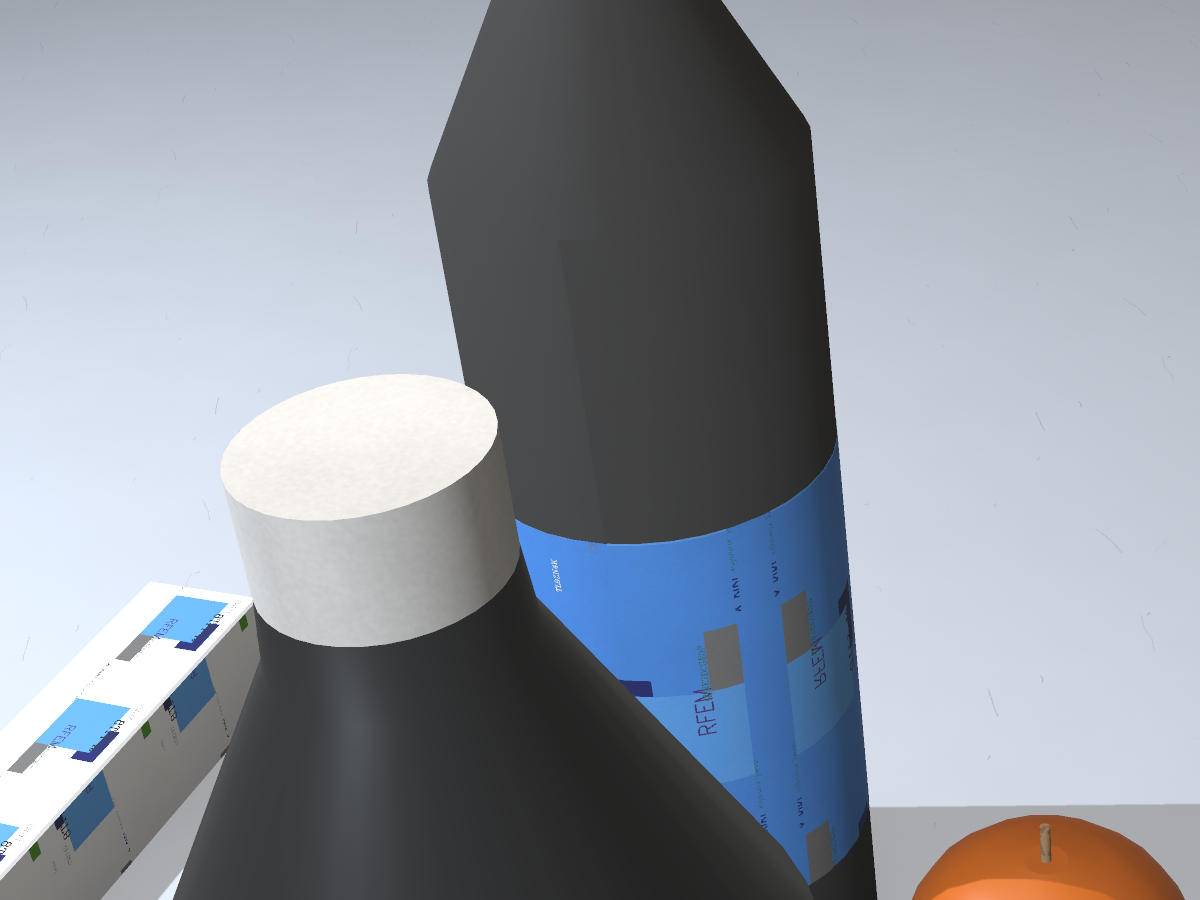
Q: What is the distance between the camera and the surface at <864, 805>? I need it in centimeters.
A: 56.9 centimetres
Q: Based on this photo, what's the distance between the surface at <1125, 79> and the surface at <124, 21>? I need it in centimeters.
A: 64.5 centimetres
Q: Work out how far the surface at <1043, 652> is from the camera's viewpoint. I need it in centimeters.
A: 68.9 centimetres
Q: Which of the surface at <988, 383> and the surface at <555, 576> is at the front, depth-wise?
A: the surface at <555, 576>
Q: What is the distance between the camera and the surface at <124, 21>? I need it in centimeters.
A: 137.1 centimetres
